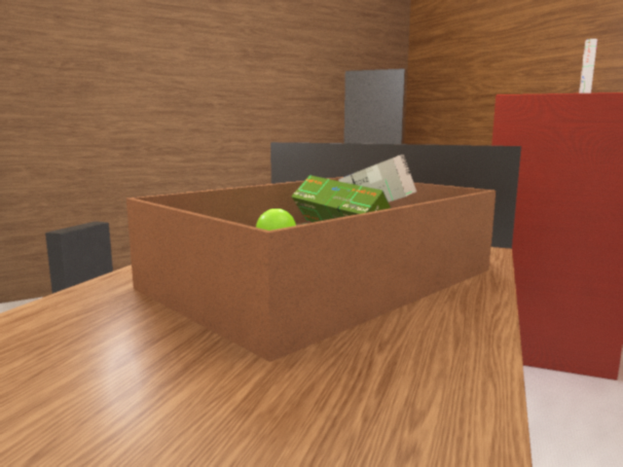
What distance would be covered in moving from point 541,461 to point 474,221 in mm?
1101

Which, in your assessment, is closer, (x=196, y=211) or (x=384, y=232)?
(x=384, y=232)

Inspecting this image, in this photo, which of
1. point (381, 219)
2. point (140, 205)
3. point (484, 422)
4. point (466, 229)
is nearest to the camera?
point (484, 422)

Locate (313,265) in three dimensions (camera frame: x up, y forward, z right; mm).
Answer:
(-42, 650, 3)

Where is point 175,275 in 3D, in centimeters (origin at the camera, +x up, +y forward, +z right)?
(-6.8, 77.3, -21.7)

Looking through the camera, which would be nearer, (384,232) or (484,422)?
(484,422)

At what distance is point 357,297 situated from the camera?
0.728 m

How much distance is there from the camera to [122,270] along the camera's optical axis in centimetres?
101.4

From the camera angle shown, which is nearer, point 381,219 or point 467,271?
point 381,219

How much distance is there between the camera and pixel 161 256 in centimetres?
80.0

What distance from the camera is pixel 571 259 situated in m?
2.077

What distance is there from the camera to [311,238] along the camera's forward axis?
0.640 metres

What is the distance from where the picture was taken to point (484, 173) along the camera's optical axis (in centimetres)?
145.4

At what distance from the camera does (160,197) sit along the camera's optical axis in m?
0.901

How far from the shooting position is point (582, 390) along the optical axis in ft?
6.663

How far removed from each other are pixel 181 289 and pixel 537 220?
178.6 centimetres

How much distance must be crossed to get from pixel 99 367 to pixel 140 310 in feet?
0.631

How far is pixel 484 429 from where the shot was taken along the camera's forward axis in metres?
0.484

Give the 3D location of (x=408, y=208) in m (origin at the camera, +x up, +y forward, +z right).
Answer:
(0.040, 0.785, 0.157)

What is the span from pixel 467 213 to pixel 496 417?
1.615 feet

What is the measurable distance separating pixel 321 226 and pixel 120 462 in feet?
1.168

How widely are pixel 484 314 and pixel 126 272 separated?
0.699m

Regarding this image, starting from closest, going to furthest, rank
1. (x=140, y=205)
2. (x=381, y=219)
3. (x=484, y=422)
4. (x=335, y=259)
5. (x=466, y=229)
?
1. (x=484, y=422)
2. (x=335, y=259)
3. (x=381, y=219)
4. (x=140, y=205)
5. (x=466, y=229)
